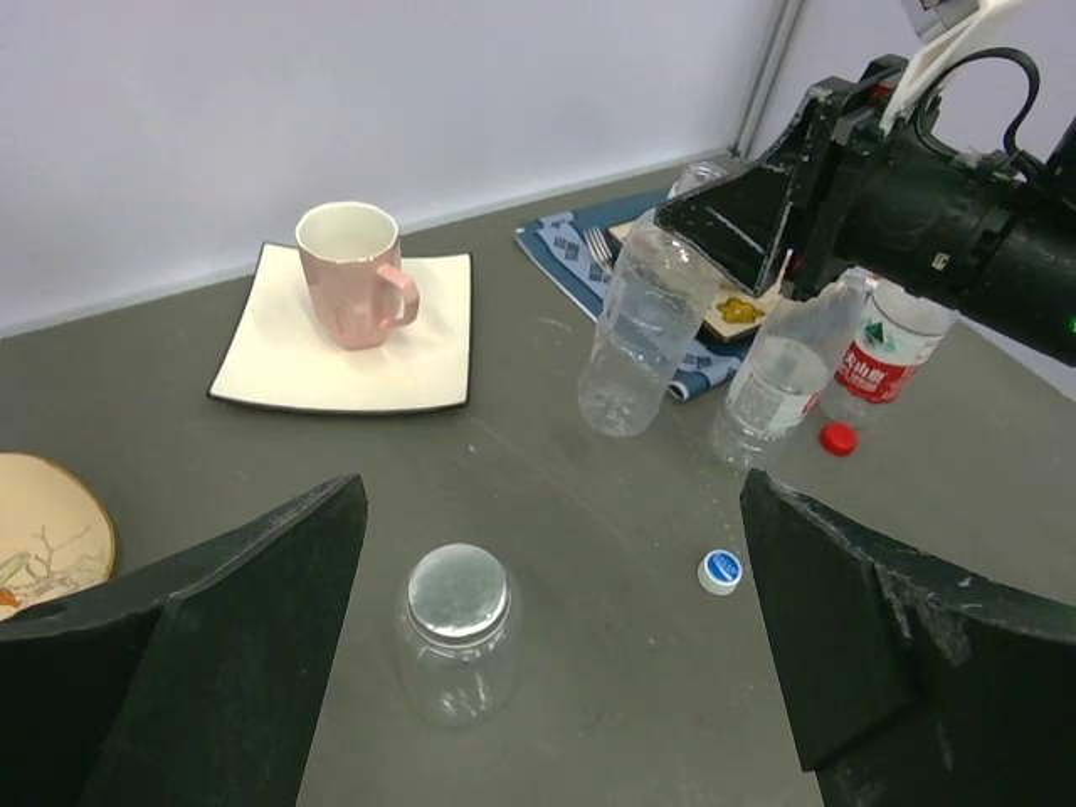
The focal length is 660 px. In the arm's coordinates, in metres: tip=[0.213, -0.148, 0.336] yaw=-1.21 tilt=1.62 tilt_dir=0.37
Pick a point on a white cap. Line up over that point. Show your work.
White cap: pixel (718, 570)
Going straight down, the gripper lands at: (495, 805)
Gap right in the image ~ 0.156 m
Gap up in the image ~ 0.157 m
Image right, in the arm's axes = (cos(yaw), sin(yaw)) = (cos(-1.21), sin(-1.21)) = (0.353, -0.936)
Image up, in the arm's axes = (-sin(yaw), cos(yaw)) = (0.936, 0.353)
Move = gap right * image right + gap up * image up = 0.156 * (0.353, -0.936) + 0.157 * (0.936, 0.353) = (0.202, -0.091) m
New position = tip + move = (0.213, -0.148) + (0.202, -0.091) = (0.415, -0.239) m
Distance to move = sqrt(0.202**2 + (-0.091)**2) = 0.222 m
Lined up to begin with (within 0.02 m)? 0.222 >= 0.02, so no
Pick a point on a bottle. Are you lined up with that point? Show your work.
Bottle: pixel (801, 343)
Going straight down, the gripper lands at: (495, 805)
Gap right in the image ~ 0.196 m
Gap up in the image ~ 0.267 m
Image right, in the arm's axes = (cos(yaw), sin(yaw)) = (cos(-1.21), sin(-1.21)) = (0.353, -0.936)
Image up, in the arm's axes = (-sin(yaw), cos(yaw)) = (0.936, 0.353)
Move = gap right * image right + gap up * image up = 0.196 * (0.353, -0.936) + 0.267 * (0.936, 0.353) = (0.319, -0.089) m
New position = tip + move = (0.213, -0.148) + (0.319, -0.089) = (0.532, -0.237) m
Distance to move = sqrt(0.319**2 + (-0.089)**2) = 0.331 m
Lined up (within 0.02 m)? 0.331 >= 0.02, so no
